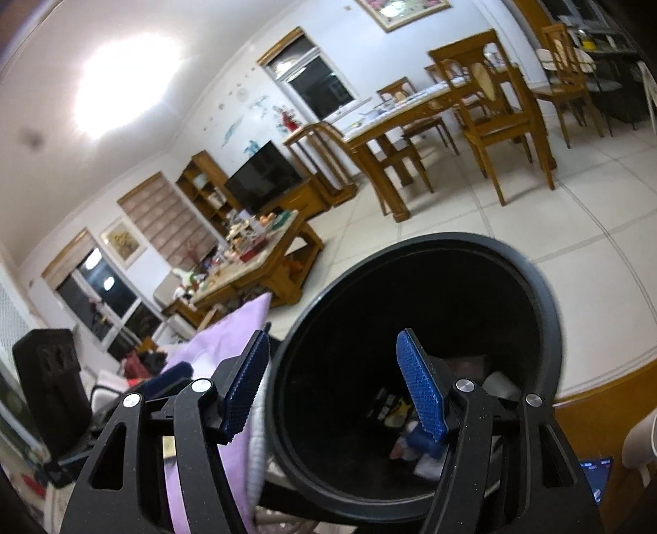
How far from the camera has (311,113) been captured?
3.046m

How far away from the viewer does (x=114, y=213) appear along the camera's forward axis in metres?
2.847

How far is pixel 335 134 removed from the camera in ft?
6.128

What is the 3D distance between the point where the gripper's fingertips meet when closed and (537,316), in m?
0.152

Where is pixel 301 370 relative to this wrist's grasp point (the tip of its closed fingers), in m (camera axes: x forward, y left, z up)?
(0.149, 0.033, -0.075)

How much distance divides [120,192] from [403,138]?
4.223 m

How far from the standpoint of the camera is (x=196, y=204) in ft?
13.471

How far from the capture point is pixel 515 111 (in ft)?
3.259

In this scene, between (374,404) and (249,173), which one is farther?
(249,173)

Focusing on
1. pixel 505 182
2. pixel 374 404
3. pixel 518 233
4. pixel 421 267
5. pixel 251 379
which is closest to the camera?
pixel 251 379

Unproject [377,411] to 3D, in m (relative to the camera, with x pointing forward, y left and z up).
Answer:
(0.342, -0.073, -0.209)

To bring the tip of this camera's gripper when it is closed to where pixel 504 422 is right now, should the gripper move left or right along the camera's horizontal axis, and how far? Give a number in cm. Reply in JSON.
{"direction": "right", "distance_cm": 5.4}

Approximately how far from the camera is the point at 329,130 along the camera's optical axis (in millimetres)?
1817

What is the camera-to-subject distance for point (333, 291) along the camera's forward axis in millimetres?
314

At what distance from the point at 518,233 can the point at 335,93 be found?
2.943m

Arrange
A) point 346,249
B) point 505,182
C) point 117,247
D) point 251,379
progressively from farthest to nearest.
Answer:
point 117,247 > point 346,249 > point 505,182 > point 251,379

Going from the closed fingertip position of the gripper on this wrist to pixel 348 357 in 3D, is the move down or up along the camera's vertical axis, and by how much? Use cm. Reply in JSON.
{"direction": "down", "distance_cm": 7.4}

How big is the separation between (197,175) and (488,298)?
460.3 centimetres

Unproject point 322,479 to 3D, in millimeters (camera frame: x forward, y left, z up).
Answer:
(144, 5, -153)

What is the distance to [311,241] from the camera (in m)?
2.403

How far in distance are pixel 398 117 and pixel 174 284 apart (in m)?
3.574

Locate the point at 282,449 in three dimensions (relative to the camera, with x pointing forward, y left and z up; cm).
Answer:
(17.5, 3.9, -14.9)

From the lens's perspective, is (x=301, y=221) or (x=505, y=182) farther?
(x=301, y=221)

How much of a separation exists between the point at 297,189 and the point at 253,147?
1136 mm

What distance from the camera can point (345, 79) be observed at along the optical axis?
8.416 ft

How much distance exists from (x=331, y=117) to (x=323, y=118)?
0.130 m

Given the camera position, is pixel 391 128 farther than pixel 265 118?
No
